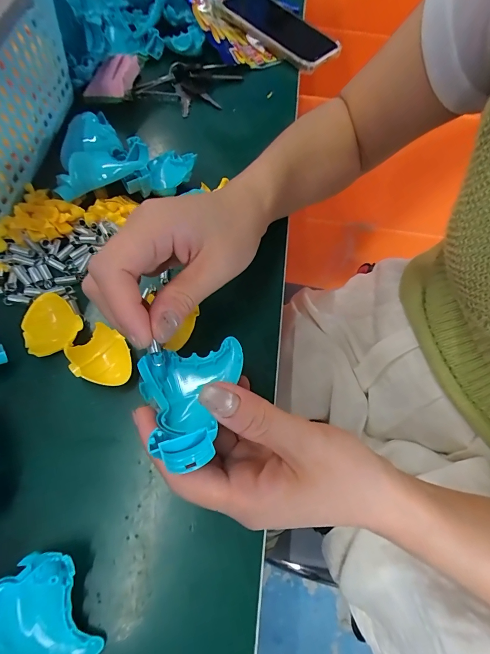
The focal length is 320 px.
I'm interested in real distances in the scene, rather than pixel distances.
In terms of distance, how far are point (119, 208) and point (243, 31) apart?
0.322m

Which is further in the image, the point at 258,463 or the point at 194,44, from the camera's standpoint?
the point at 194,44

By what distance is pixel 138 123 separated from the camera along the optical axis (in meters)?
0.336

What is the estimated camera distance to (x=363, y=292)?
43.4 centimetres

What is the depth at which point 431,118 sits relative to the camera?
0.257 meters

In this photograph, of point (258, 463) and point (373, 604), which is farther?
point (373, 604)

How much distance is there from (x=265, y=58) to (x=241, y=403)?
44.5 cm

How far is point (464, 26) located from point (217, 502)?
292mm

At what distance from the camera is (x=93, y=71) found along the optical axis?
328mm

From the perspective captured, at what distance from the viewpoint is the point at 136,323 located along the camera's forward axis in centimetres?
16.1

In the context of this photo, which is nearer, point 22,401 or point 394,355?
point 22,401

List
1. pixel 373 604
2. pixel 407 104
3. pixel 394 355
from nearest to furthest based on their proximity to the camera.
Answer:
1. pixel 407 104
2. pixel 373 604
3. pixel 394 355

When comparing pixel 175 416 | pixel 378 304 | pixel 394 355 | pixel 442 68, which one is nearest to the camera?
pixel 175 416

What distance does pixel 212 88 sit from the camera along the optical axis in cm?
36.2

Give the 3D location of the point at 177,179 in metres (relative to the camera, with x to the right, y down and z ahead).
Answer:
(-0.062, -0.136, 0.295)

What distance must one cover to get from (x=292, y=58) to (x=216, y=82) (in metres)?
0.102

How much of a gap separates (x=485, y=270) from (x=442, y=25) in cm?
15.0

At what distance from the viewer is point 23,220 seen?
0.252 m

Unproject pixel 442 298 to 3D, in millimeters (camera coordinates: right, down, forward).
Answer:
(192, -27, 312)

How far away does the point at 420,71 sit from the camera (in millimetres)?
235

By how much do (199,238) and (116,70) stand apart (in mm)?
281

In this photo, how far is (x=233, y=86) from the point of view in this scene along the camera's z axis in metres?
0.371

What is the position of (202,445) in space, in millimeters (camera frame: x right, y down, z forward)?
(-20, 57, 152)
